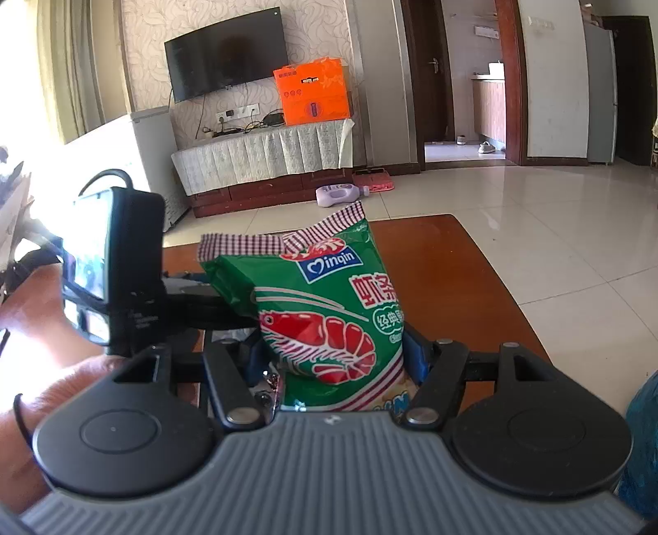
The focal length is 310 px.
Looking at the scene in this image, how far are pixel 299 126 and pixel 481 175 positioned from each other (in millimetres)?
1351

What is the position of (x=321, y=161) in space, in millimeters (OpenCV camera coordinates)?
(-86, -549, 1797)

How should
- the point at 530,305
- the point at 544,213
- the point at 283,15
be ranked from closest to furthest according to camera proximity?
the point at 530,305
the point at 544,213
the point at 283,15

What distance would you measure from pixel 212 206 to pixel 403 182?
1333mm

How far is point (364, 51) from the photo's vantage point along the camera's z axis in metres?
1.768

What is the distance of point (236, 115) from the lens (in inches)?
79.89

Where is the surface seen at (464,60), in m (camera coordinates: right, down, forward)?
(1.463, -2.179, 2.743)

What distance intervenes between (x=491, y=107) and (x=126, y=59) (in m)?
3.490

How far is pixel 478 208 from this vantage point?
153.8 cm

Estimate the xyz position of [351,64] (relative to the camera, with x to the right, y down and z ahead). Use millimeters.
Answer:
(105, -1312, 1855)

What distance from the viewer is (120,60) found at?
5.483 ft

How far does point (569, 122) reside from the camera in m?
1.937

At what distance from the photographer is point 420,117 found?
2013 mm

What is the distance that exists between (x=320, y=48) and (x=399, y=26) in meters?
0.586

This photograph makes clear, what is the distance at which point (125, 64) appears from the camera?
1714 mm

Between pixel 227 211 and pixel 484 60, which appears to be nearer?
pixel 227 211

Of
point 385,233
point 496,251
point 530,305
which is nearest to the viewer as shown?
point 385,233

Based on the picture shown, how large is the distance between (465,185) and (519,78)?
110.7cm

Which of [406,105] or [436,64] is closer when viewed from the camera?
[406,105]

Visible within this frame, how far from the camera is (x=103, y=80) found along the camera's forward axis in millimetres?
1749

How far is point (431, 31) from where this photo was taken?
2.617 meters

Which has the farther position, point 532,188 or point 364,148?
point 364,148

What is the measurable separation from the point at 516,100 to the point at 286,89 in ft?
5.970
